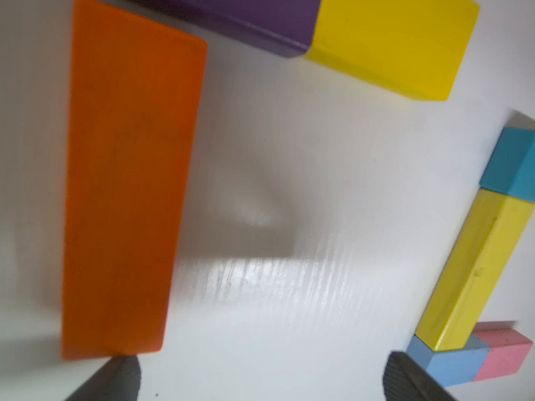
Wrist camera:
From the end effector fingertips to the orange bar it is 72 mm.
